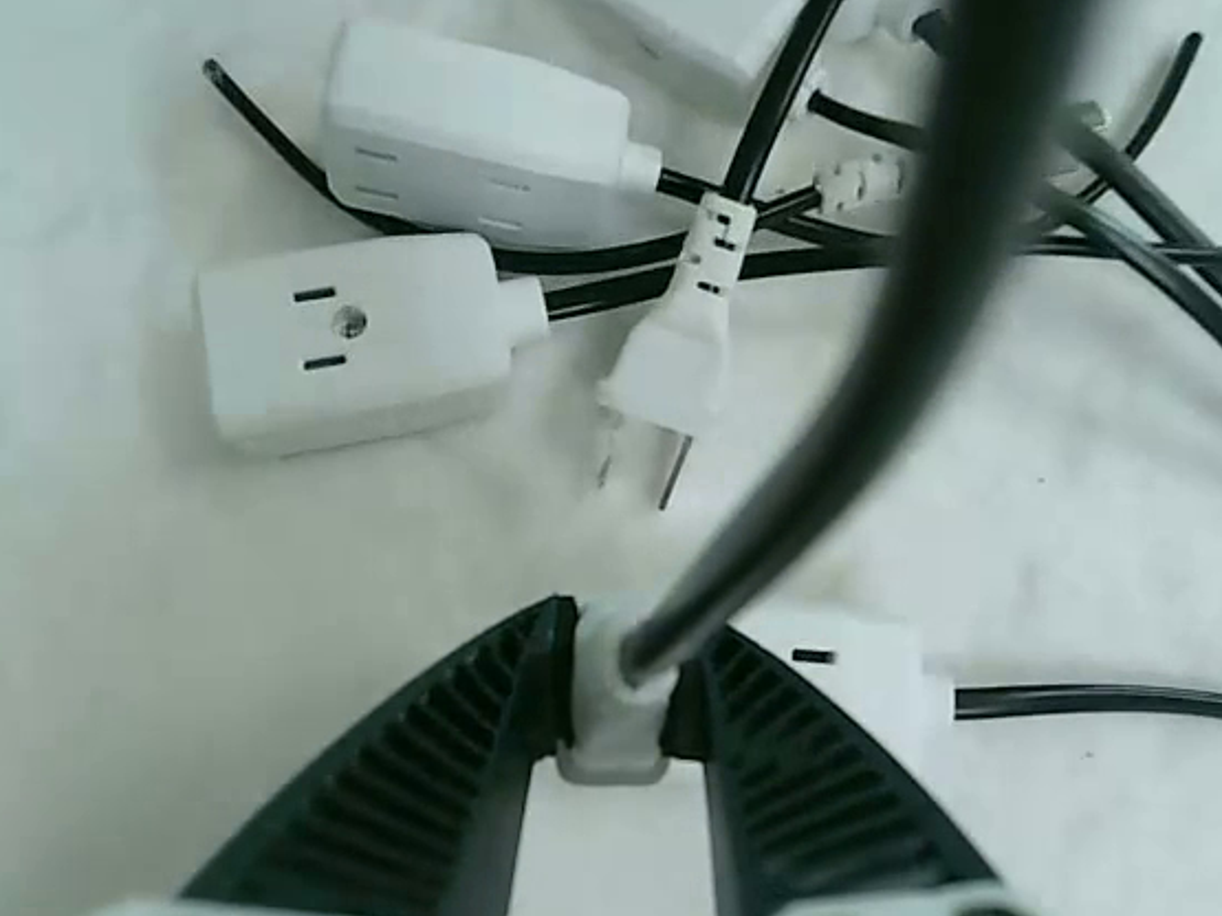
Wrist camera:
**Question:** If the small white plug seen at (666,384) stays put and the white rectangular socket block seen at (445,133) is nudged so they separate, which way is the white rectangular socket block seen at (445,133) nudged, right or left, as the camera sees it?
**Answer:** Left.

**Question:** Which side of the white rectangular socket block seen at (445,133), right or left as the camera sees it, would you poke so that it slides closer to the white black-corded plug seen at (701,23)?
**Answer:** Left.

